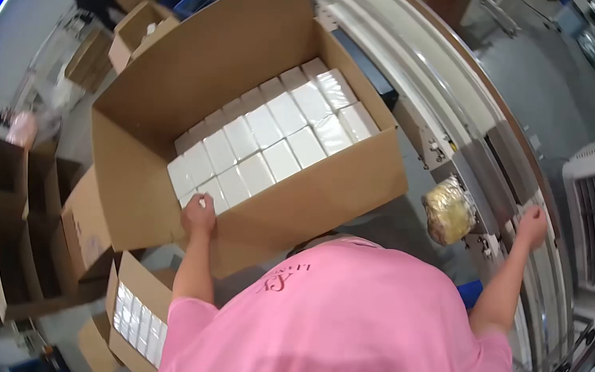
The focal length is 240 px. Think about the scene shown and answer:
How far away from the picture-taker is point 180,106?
61.7 cm

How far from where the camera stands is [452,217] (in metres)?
0.442

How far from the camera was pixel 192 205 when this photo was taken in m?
0.505

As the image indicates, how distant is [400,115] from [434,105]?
4.45 inches

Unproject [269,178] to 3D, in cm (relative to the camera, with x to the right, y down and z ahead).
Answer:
(-7.1, -1.9, 61.8)

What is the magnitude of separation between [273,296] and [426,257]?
1.061 metres

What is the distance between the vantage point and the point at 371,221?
1.092 m

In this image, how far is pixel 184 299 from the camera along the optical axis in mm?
303

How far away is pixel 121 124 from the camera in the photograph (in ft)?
1.780

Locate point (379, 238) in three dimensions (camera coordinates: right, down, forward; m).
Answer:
(0.377, 0.239, 1.061)

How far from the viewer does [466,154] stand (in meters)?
0.468

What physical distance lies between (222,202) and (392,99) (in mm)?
518

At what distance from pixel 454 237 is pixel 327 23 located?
702 millimetres

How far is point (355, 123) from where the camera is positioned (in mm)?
608

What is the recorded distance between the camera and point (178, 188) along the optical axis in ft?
2.180

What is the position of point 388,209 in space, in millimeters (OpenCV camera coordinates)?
(416, 106, 1054)
